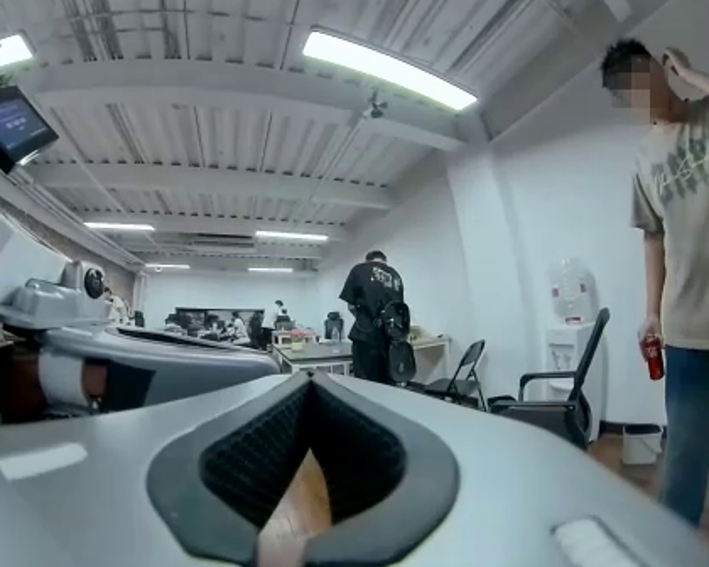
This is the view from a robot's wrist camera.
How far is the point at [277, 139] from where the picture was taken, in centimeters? 232.4
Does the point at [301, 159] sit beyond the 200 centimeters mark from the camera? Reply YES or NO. YES
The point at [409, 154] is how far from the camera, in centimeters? 284.2
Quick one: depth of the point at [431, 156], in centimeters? 280.9
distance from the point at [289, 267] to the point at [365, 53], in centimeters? 386.7
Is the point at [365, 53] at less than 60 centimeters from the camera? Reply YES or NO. NO
